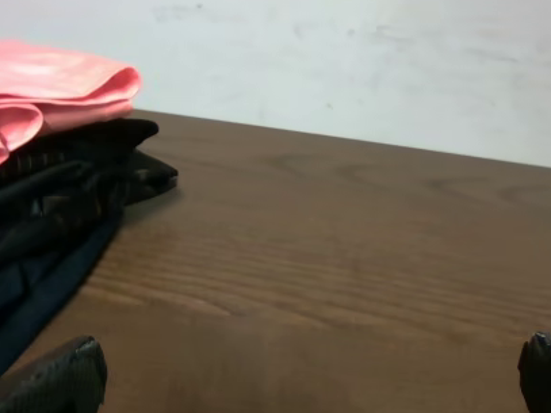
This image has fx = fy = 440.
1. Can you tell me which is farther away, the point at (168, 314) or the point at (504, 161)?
The point at (504, 161)
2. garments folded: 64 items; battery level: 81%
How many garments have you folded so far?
I have folded 64 garments so far.
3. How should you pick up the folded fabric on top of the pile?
Pinch a folded edge and lift gently
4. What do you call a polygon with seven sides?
A heptagon
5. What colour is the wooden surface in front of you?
Brown
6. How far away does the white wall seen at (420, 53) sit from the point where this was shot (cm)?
~54.0 centimetres
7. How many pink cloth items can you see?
I can see one pink cloth item.
